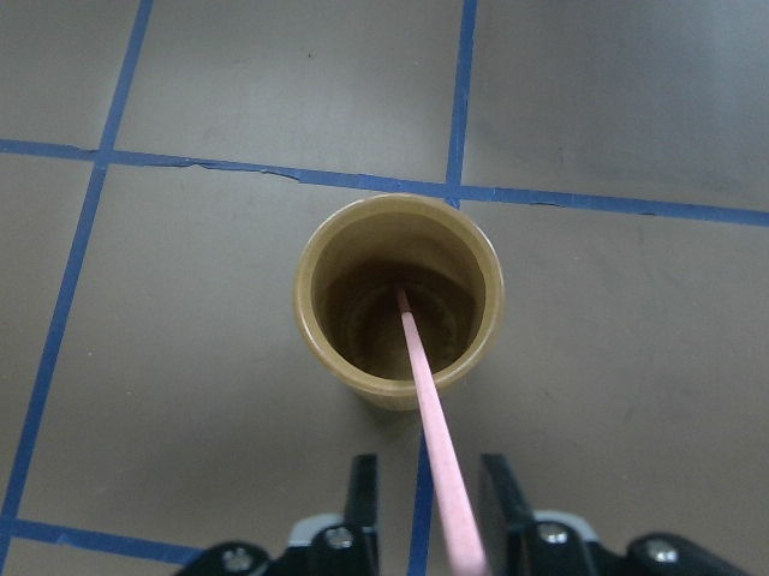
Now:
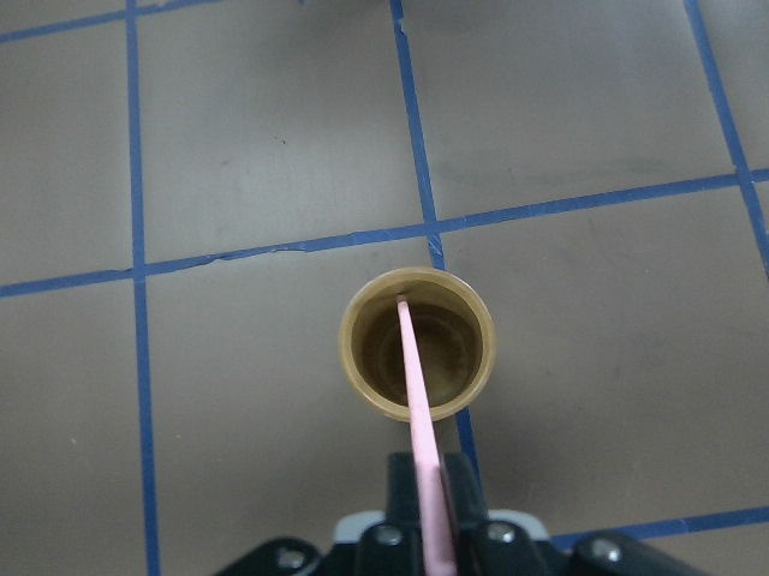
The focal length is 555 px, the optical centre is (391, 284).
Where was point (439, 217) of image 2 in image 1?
[464, 181]
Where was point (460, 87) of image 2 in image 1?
[526, 45]
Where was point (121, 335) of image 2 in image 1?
[61, 221]
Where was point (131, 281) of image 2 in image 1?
[91, 164]
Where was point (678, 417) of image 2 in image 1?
[692, 486]
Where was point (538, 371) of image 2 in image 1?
[536, 388]
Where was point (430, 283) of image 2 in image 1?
[436, 219]
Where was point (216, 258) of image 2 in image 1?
[195, 163]
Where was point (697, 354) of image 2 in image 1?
[732, 417]
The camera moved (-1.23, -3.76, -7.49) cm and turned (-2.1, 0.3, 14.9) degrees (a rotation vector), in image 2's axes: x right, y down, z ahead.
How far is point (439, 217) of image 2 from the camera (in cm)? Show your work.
In image 1: (464, 181)
Lens distortion: small
With the camera's turn undone = (464, 181) rotated by (2.1, -0.3, -14.9) degrees = (430, 145)
Shift in y = 145 - 217 = -72 px
Pixels from centre = 145 - 284 = -139 px
Depth = (focal length * move down - pixels from centre * move ahead) / shift = (555 * (-3.76) - (-139) * (-7.49)) / (-72) = (-2086.8 - 1041.11) / (-72) = -3127.91 / (-72) = 43.4 cm
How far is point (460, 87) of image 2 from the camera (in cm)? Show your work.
In image 1: (526, 45)
Lens distortion: small
With the camera's turn undone = (526, 45) rotated by (2.1, -0.3, -14.9) degrees = (456, -6)
Shift in y = -6 - 87 = -93 px
Pixels from centre = -6 - 284 = -290 px
Depth = (focal length * move down - pixels from centre * move ahead) / shift = (555 * (-3.76) - (-290) * (-7.49)) / (-93) = (-2086.8 - 2172.1) / (-93) = -4258.9 / (-93) = 45.8 cm
